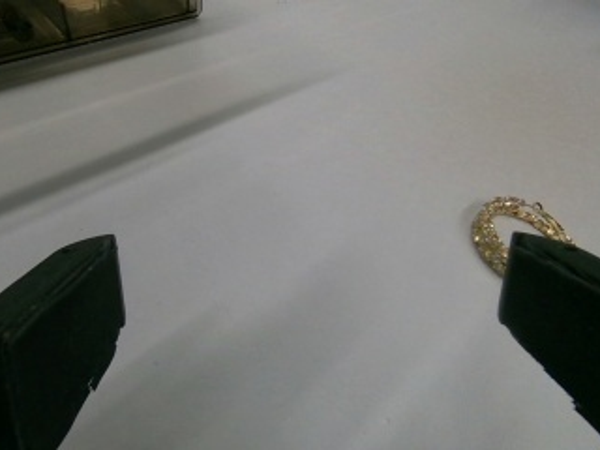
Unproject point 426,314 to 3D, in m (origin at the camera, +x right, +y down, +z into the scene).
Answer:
(0.046, 0.032, 0.152)

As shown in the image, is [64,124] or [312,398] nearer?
[312,398]

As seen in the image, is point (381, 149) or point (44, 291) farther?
point (381, 149)

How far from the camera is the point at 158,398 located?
114mm

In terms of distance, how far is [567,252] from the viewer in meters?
0.081

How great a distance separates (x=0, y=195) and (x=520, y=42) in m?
0.353

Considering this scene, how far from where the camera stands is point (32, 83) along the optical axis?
183 mm

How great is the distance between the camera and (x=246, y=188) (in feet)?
0.561

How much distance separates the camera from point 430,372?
13.8cm

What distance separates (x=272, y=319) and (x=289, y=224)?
4.2 cm

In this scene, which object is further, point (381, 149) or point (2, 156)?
point (381, 149)

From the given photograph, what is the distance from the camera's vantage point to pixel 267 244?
15.6cm

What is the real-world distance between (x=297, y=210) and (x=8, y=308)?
12.1 centimetres

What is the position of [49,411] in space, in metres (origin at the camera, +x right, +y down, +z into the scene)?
(-0.039, 0.029, 0.060)

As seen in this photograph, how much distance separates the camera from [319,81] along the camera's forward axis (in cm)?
23.3

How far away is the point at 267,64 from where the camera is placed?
0.762 feet

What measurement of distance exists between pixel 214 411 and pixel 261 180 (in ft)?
0.311

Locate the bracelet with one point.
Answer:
[507,225]
